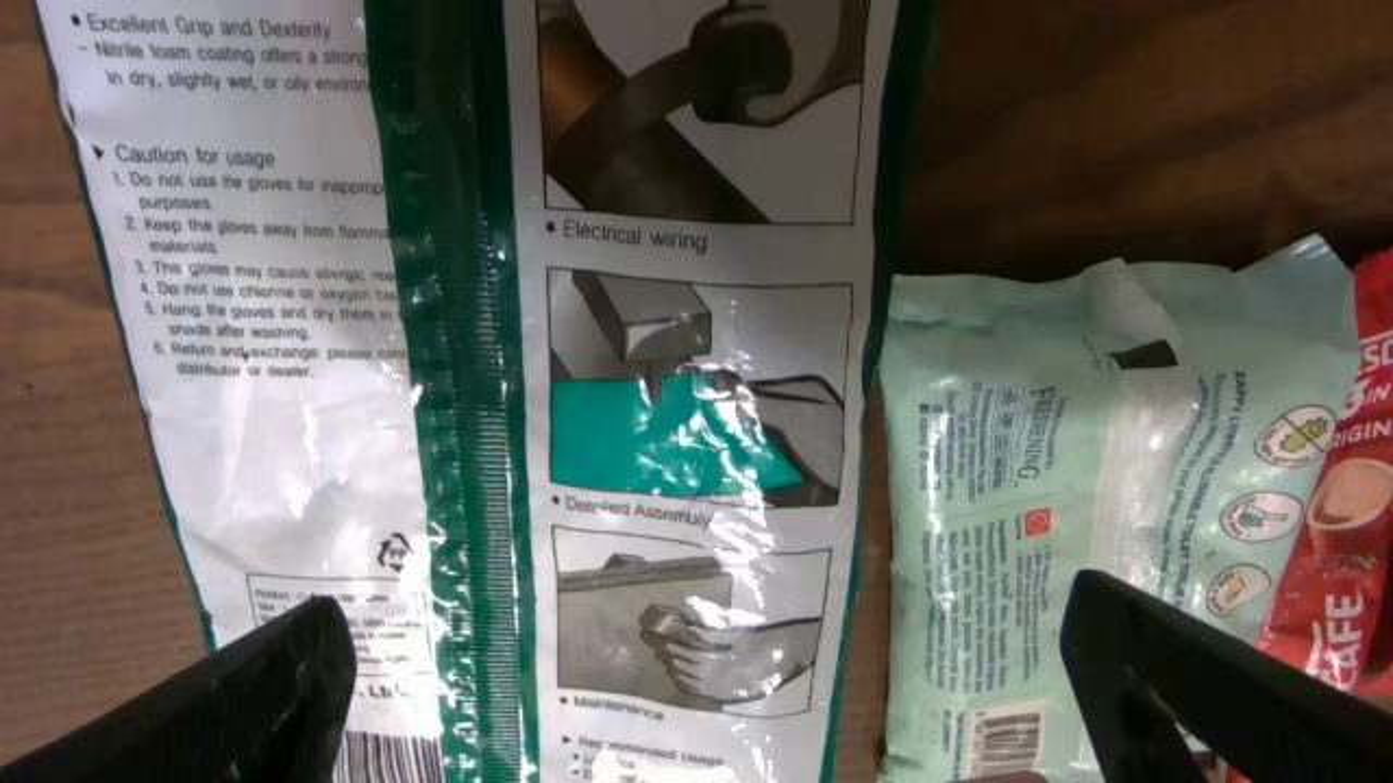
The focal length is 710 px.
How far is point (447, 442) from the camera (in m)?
0.12
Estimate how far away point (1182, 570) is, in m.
0.14
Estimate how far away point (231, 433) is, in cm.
12.7
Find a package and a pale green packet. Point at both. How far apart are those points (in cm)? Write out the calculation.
Package: pixel (1111, 379), depth ≈ 12.1 cm
Pale green packet: pixel (1037, 383), depth ≈ 12.1 cm
Gap in the image plane ≈ 1.3 cm
Depth gap = 12.1 - 12.1 = 0.0 cm
Total distance = √(gap in the image plane² + depth gap²) = √(1.3² + 0.0²) = 1.3 cm
